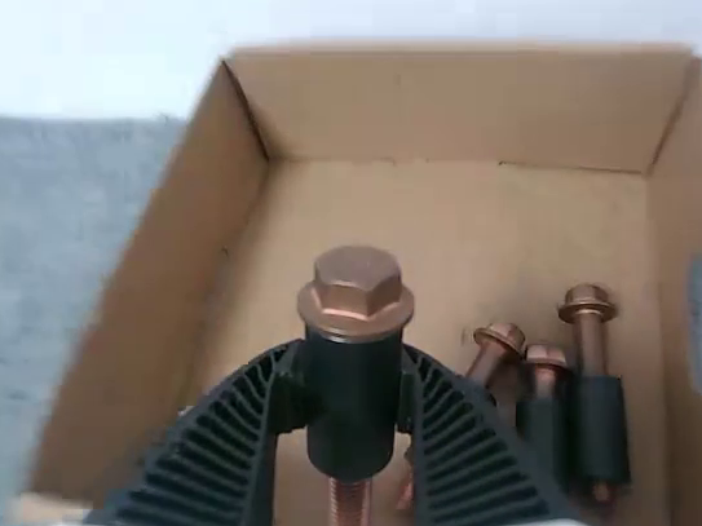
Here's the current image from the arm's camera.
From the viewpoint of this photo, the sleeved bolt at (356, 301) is 4.2 in away.
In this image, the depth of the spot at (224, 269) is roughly 10.4 in.
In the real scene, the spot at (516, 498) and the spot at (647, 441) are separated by 5.8 in, point to point.
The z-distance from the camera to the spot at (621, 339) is 9.0 in.
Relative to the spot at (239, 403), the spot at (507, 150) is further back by 6.6 in.
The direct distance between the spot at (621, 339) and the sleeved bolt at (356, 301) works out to 6.5 in.
